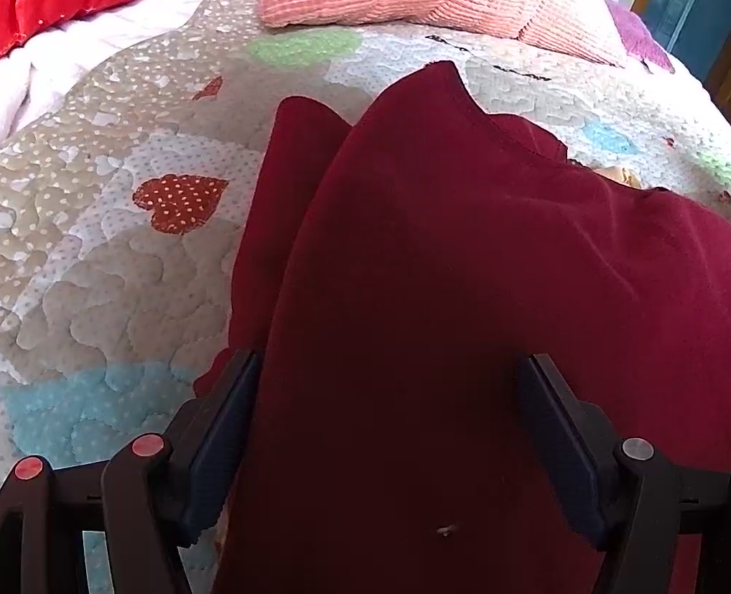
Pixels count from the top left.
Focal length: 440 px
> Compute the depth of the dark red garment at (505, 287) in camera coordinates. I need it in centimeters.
I'd estimate 14.4 cm.
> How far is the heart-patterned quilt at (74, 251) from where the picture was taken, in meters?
0.161 m, roughly.
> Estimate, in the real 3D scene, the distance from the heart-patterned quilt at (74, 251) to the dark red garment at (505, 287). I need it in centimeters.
The distance is about 17.4 cm.
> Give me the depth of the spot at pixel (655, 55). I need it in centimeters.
The camera is 51.4 cm from the spot at pixel (655, 55).
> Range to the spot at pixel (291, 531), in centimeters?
Somewhere near 10.0 cm.
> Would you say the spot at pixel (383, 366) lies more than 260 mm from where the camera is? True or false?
False.
